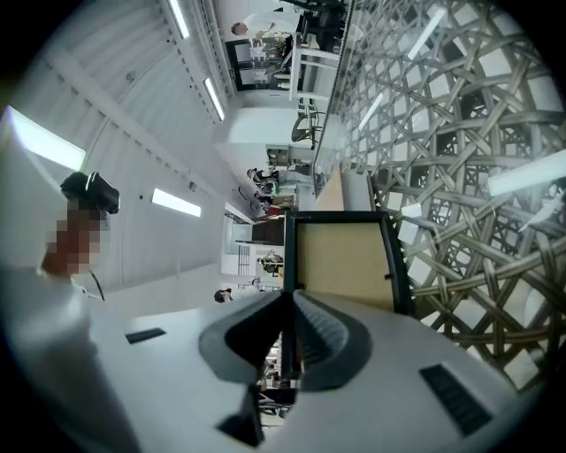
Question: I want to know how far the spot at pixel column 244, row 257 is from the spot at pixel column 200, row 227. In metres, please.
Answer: 2.16

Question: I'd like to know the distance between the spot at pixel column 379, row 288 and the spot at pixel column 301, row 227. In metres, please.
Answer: 0.10

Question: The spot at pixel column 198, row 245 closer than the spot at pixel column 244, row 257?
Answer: Yes

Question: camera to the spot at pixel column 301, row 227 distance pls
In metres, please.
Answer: 0.13

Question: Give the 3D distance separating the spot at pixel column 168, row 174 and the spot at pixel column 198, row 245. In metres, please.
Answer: 1.81

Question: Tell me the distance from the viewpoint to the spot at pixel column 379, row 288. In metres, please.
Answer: 0.11

